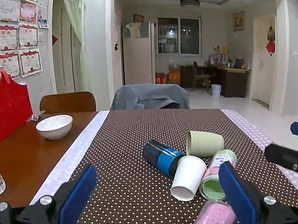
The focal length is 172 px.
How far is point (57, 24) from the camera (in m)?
1.846
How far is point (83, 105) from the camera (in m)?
1.024
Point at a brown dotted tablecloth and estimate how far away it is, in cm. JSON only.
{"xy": [127, 210], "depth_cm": 31.8}
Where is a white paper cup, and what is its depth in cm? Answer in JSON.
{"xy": [187, 177], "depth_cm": 34.2}
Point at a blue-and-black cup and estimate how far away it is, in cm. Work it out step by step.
Position in the image: (161, 158)
Edges: (156, 167), (167, 145)
Size in the image = sqrt((167 - 156)^2 + (167 - 145)^2) = 25 px
Actual size ≈ 6.5 cm
Distance from the camera = focal length * actual size / size in the image = 172 * 6.5 / 25 = 44.7 cm
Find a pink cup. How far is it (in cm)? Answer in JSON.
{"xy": [212, 222], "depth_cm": 22.9}
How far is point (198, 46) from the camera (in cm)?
487.3
